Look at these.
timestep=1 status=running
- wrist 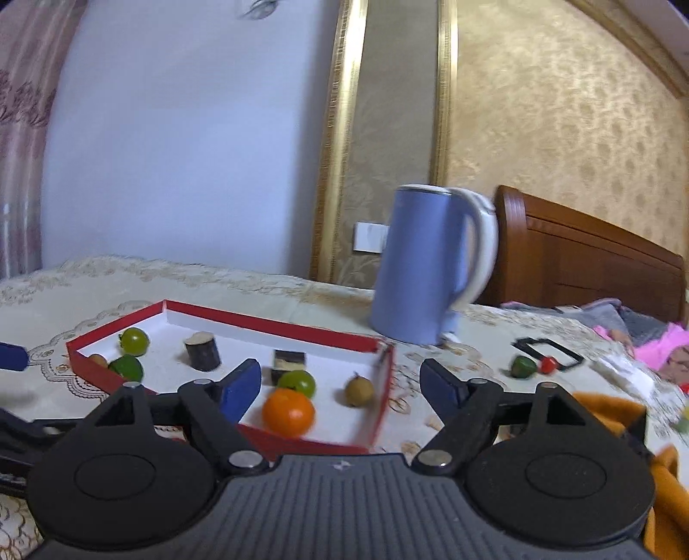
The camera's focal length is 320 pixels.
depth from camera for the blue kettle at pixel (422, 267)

43.9cm

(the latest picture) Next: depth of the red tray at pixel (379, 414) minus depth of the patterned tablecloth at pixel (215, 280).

-41.0cm

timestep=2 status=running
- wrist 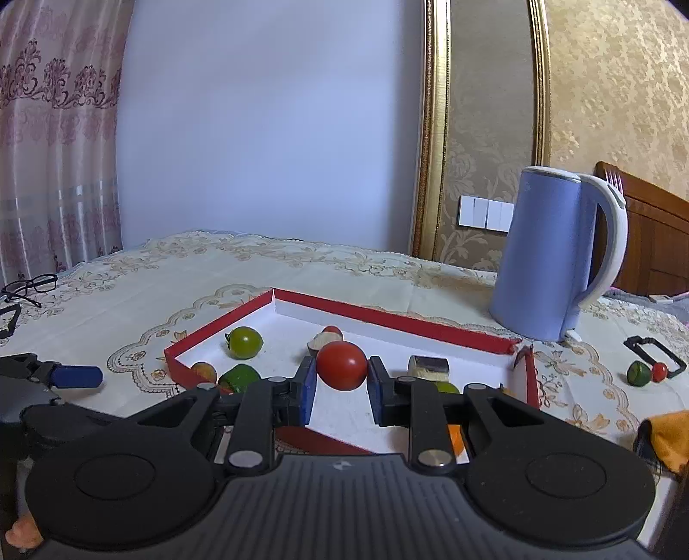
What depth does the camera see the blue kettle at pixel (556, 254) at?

34.4cm

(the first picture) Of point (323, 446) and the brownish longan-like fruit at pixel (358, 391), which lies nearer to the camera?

point (323, 446)

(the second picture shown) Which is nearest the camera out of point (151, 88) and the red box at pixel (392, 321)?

the red box at pixel (392, 321)

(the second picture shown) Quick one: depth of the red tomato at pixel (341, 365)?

13.1cm

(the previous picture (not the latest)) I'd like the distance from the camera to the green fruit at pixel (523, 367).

35.4cm

